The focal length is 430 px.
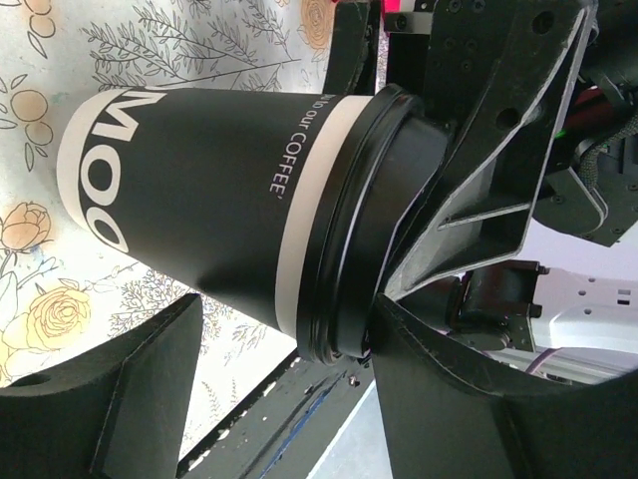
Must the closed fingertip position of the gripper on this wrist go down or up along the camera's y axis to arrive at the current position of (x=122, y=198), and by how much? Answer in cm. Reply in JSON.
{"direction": "up", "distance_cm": 3.3}

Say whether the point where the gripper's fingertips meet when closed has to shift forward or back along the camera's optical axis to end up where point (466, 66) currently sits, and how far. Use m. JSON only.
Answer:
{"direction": "forward", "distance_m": 0.020}

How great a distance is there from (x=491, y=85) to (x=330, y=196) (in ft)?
0.281

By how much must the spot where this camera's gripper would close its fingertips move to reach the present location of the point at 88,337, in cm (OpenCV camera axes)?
(-8.8, 2.2, 3.0)

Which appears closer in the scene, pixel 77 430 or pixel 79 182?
pixel 77 430

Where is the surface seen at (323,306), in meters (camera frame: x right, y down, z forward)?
(0.001, 0.017, 0.108)

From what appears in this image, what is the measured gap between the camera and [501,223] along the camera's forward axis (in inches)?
7.05

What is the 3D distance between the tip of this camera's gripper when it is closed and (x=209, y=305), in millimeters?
109

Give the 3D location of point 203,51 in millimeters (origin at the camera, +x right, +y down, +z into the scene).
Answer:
(-59, -96, 215)

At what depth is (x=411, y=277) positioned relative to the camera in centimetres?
15.7

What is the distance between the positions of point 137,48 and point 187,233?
11.1 centimetres

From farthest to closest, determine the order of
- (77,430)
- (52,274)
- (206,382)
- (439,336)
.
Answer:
(206,382), (52,274), (439,336), (77,430)

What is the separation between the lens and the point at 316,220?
106 mm

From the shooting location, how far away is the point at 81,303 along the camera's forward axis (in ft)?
0.573

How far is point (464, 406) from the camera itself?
0.225 feet

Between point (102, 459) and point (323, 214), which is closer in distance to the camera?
point (102, 459)

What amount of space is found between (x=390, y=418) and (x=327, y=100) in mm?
90

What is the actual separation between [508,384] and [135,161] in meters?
0.115

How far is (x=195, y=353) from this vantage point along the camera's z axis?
0.135 meters

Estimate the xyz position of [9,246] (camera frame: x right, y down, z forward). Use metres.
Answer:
(-0.113, 0.003, 0.148)

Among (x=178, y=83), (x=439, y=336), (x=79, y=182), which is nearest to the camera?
(x=439, y=336)

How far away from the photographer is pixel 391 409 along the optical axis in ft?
0.376

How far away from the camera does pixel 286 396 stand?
330mm

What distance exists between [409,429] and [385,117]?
0.249 feet

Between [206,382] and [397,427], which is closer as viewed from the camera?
[397,427]

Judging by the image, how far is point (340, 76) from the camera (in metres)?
0.201

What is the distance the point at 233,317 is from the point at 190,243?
151 mm
